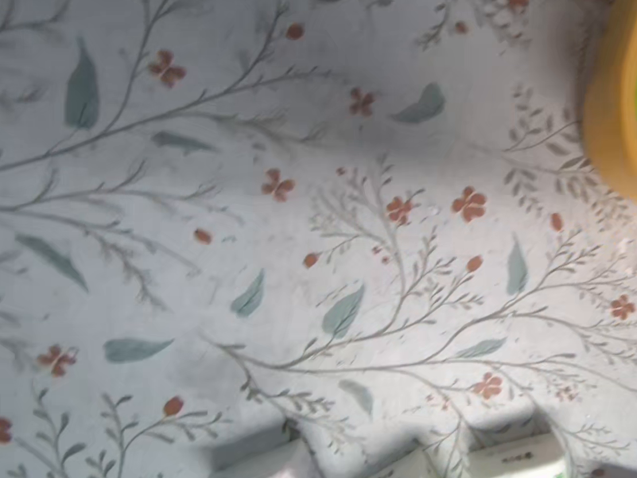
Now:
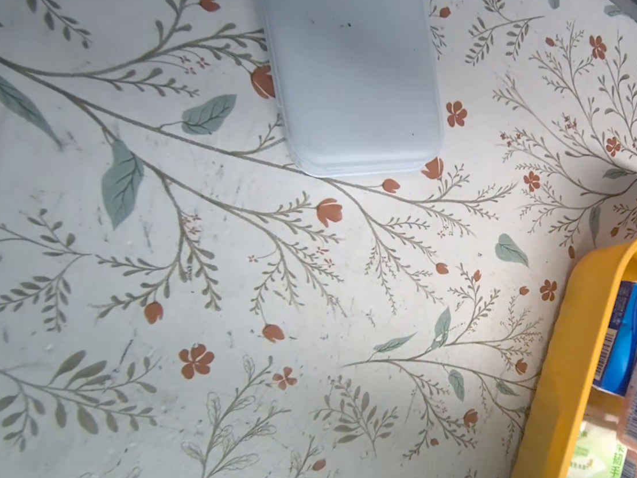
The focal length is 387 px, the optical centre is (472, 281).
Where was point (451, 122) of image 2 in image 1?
out of view
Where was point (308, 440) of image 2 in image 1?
out of view
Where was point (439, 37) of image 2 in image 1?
out of view
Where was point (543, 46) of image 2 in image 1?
out of view
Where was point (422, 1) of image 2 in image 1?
out of view
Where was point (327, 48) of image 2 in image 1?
out of view
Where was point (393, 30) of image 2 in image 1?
out of view
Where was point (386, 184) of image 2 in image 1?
out of view
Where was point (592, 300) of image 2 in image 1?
out of view
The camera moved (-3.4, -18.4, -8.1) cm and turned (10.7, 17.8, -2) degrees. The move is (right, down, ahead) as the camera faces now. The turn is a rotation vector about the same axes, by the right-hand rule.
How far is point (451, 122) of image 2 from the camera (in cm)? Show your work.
Match in image 1: out of view, so can't triangulate
Depth ~ 26.8 cm
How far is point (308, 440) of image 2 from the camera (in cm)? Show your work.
Match in image 1: out of view, so can't triangulate
Depth ~ 23.5 cm
